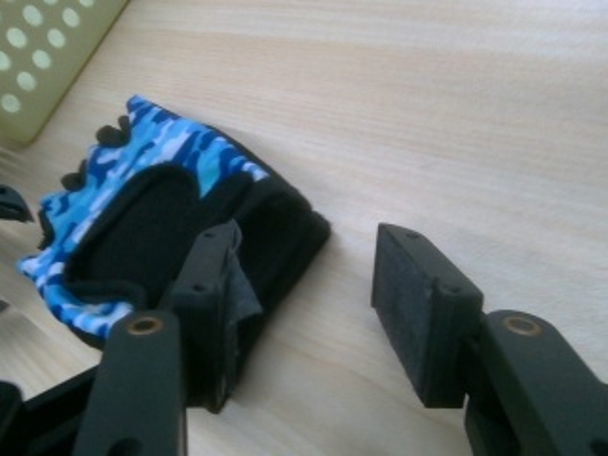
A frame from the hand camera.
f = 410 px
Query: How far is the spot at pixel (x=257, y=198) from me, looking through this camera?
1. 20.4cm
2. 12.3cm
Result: 2
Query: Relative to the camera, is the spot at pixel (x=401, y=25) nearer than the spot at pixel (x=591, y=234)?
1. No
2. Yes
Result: 1
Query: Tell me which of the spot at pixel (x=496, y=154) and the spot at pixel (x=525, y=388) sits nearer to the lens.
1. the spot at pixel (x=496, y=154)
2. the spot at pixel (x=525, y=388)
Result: 2
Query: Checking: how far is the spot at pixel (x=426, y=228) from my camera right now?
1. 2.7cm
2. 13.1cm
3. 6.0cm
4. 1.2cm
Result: 2
